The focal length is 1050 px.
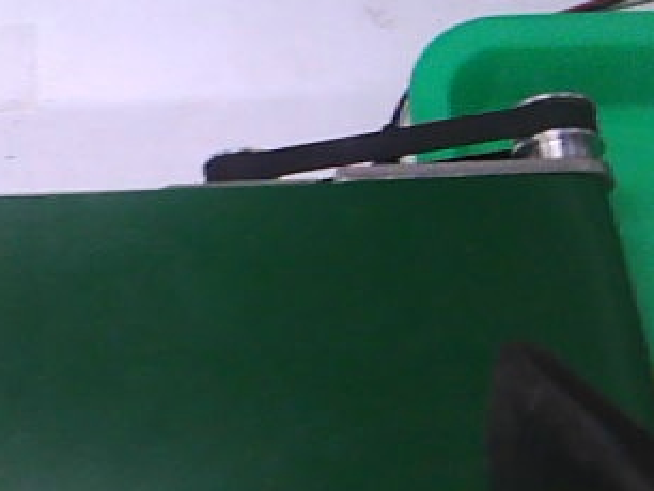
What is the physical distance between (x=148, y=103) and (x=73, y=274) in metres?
0.120

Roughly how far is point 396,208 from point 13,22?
0.191 metres

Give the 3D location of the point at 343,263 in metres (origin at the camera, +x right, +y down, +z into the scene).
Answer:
(0.004, 0.005, 0.293)

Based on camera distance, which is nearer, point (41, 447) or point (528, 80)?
point (41, 447)

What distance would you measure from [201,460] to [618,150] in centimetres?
20.3

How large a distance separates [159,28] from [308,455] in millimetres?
201

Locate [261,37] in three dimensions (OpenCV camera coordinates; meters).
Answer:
(-0.025, -0.081, 0.406)

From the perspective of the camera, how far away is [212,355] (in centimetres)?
28.0

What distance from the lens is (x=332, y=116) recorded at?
15.36 inches

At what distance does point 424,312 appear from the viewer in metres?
0.289

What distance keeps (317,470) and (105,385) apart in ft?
0.191

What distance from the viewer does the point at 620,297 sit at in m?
0.297

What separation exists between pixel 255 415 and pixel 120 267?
0.180 feet

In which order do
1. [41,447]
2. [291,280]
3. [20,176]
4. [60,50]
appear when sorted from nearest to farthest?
[41,447], [291,280], [20,176], [60,50]

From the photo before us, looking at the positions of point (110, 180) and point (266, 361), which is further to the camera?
point (110, 180)

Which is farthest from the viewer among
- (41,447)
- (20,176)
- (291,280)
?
(20,176)

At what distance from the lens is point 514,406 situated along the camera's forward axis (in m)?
0.108

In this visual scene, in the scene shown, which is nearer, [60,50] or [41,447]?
[41,447]

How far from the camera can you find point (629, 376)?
0.287m

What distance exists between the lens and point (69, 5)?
0.407 m

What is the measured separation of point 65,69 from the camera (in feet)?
1.289

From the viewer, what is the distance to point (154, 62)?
39.7 cm

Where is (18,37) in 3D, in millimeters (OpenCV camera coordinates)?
(-121, -81, 398)
